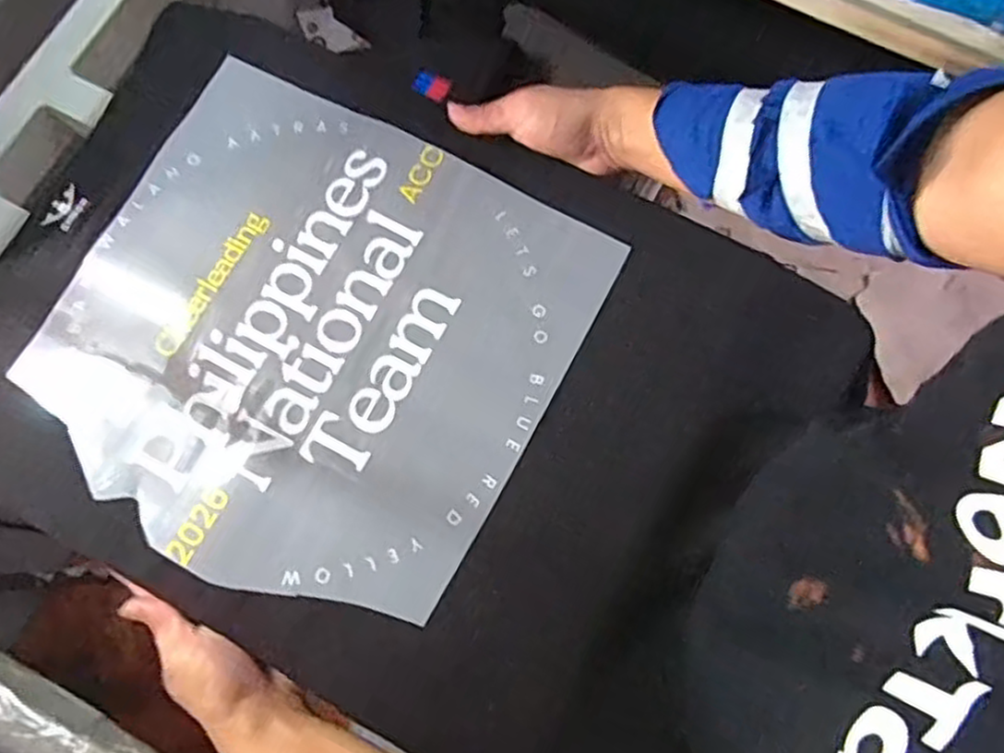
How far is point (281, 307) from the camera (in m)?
0.52
